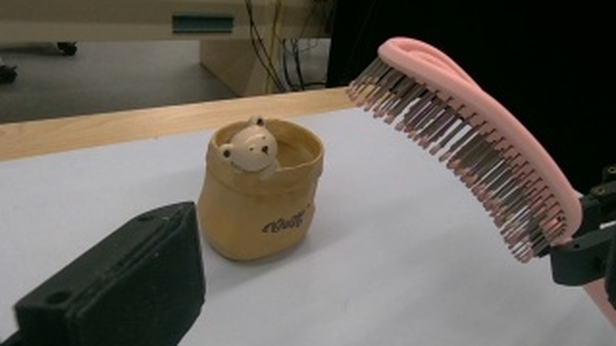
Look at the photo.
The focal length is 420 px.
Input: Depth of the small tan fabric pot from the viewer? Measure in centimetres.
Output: 26 cm
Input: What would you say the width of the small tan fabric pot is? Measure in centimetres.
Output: 7 cm
